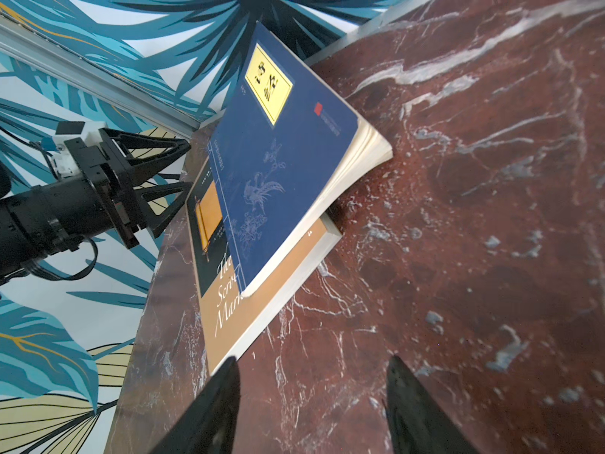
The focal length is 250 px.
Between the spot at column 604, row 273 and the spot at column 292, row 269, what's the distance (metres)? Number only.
0.132
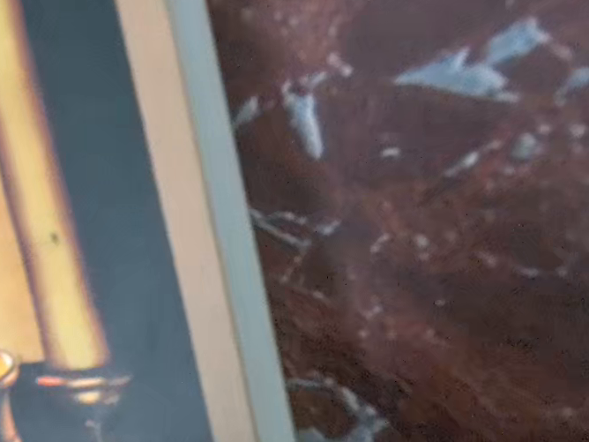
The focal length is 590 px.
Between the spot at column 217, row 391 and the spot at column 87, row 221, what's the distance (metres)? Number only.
0.029
